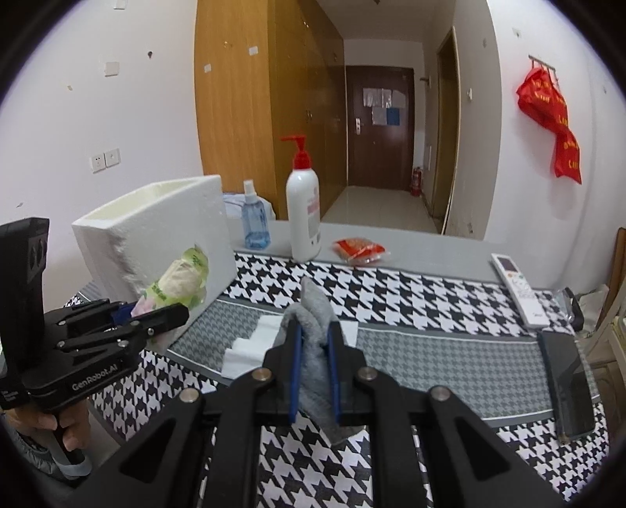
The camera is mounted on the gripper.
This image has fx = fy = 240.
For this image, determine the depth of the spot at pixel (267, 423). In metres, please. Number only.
0.07
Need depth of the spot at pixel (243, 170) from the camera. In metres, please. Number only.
1.43
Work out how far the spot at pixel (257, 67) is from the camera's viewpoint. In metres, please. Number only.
1.03
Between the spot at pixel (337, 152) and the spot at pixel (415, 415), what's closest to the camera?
spot at pixel (415, 415)
